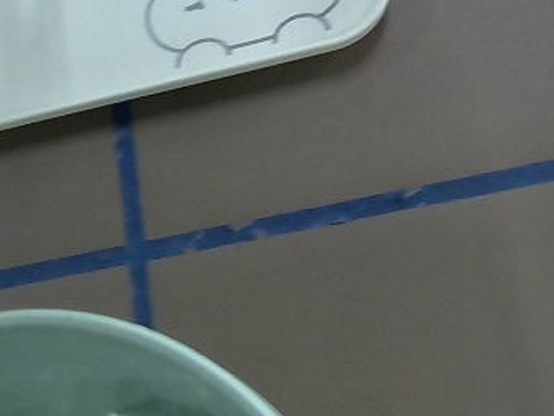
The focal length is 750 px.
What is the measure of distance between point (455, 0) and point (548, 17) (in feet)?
0.145

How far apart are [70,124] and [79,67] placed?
2.9 cm

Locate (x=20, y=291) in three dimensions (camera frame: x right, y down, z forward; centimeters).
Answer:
(-12.4, 4.0, 37.0)

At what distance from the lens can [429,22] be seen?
1.189 feet

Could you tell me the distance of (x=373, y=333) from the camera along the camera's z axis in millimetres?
335

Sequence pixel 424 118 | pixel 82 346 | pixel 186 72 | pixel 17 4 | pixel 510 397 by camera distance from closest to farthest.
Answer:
pixel 82 346 → pixel 510 397 → pixel 424 118 → pixel 186 72 → pixel 17 4

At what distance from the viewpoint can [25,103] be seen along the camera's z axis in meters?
0.387

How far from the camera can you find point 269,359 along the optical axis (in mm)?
341

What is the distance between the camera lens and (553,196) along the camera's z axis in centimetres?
33.4

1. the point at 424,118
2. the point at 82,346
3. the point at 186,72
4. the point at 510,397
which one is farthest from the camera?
the point at 186,72

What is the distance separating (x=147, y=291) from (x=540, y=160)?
19.2 cm

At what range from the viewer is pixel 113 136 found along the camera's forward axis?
1.243 ft

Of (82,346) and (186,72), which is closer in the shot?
(82,346)

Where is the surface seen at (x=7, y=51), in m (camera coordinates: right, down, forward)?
(-0.139, -0.080, 0.397)

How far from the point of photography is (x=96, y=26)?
39.1 centimetres

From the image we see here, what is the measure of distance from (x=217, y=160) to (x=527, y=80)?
0.151 m

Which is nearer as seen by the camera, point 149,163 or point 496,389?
point 496,389

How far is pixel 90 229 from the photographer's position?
14.59 inches

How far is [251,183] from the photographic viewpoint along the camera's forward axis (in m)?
0.361

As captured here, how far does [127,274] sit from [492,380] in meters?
0.175

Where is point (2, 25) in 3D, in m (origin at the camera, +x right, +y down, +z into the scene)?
(-0.142, -0.095, 0.402)

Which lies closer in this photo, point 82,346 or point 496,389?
point 82,346

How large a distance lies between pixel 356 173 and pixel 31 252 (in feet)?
0.533
